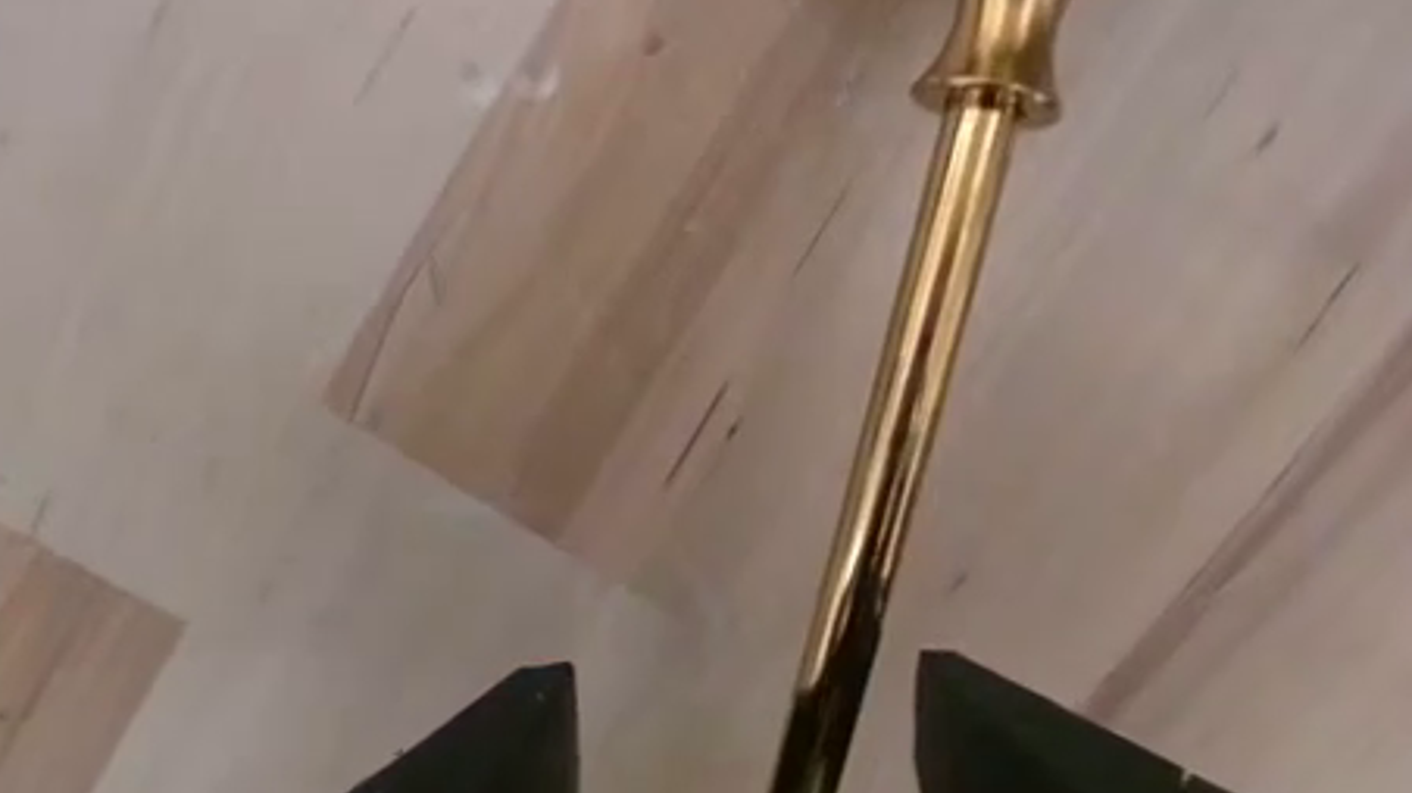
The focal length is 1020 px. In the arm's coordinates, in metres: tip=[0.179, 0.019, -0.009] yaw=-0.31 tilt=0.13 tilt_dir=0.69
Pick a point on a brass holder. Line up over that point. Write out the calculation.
Brass holder: pixel (988, 82)
Spot straight below the gripper: (754, 703)
Error right in the picture ≈ 0.015 m
Error up in the picture ≈ 0.059 m
Picture right, in the arm's axes = (cos(yaw), sin(yaw)) = (cos(-0.31), sin(-0.31)) = (0.952, -0.305)
Picture up, in the arm's axes = (-sin(yaw), cos(yaw)) = (0.305, 0.952)
Move = error right × picture right + error up × picture up = 0.015 × (0.952, -0.305) + 0.059 × (0.305, 0.952) = (0.032, 0.052) m
Goal = tip + move = (0.179, 0.019) + (0.032, 0.052) = (0.211, 0.071) m
Length of the move = √(0.032² + 0.052²) = 0.061 m
Lined up to begin with (within 0.02 m)? 0.061 ≥ 0.02, so no
